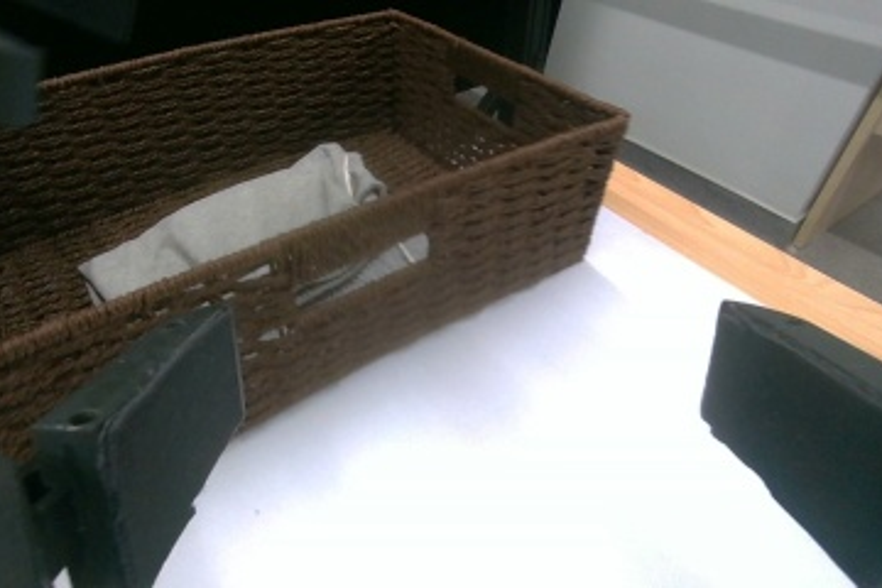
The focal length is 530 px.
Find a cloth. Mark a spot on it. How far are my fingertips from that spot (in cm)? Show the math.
Where the fingertips would meet: pixel (457, 324), depth ~ 11.2 cm
Cloth: pixel (270, 204), depth ~ 41.0 cm
Forward = object depth - fingertip depth = 41.0 - 11.2 = 29.8 cm
Right of the fingertips ~ -12.0 cm
Down from the fingertips ~ -7.5 cm
Total distance = sqrt(forward**2 + right**2 + down**2) = sqrt(29.8**2 + (-12.0)**2 + (-7.5)**2) = 33.0 cm
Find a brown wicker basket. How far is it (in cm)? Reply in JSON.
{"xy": [170, 126], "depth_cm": 42.7}
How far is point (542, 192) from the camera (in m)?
0.325
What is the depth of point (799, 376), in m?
0.074
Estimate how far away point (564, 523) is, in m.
0.266
